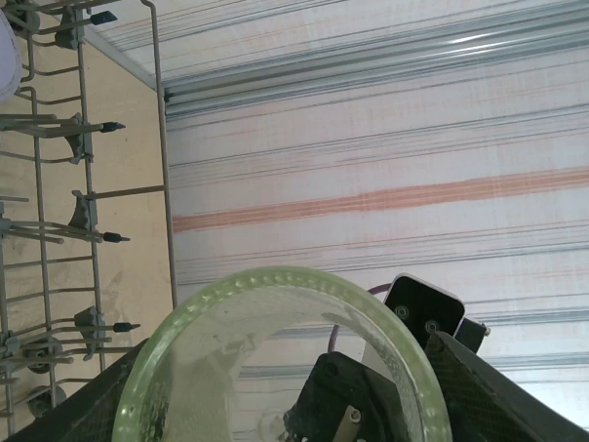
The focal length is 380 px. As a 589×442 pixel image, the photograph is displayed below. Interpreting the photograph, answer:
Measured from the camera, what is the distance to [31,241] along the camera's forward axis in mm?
380

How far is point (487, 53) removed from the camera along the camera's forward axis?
65.8 cm

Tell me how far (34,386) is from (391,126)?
0.64 metres

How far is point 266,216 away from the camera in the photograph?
0.72 meters

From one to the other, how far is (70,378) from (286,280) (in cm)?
43.7

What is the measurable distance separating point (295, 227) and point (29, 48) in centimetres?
47.5

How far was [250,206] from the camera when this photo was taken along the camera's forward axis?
73.0cm

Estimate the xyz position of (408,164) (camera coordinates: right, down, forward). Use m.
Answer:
(0.203, -0.101, 0.685)

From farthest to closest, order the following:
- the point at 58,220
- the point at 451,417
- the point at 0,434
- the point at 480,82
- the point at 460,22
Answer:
the point at 480,82, the point at 460,22, the point at 58,220, the point at 0,434, the point at 451,417

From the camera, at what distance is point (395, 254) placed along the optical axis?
0.68 meters

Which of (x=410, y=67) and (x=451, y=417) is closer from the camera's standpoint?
(x=451, y=417)

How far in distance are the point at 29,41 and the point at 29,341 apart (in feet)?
0.94

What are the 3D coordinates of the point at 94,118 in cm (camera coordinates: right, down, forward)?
(-26.5, -13.5, 49.5)

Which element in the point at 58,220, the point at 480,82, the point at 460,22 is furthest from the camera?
the point at 480,82

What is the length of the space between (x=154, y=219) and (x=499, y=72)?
64.1 cm

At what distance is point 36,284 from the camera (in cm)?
38.0

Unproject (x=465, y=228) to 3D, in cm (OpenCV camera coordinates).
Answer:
(29.7, 1.4, 66.4)

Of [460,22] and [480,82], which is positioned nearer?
[460,22]

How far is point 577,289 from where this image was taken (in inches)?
24.85

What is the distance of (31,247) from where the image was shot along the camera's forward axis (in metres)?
0.38

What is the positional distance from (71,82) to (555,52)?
751 mm

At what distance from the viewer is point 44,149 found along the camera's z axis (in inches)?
16.07

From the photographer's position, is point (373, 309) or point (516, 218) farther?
point (516, 218)
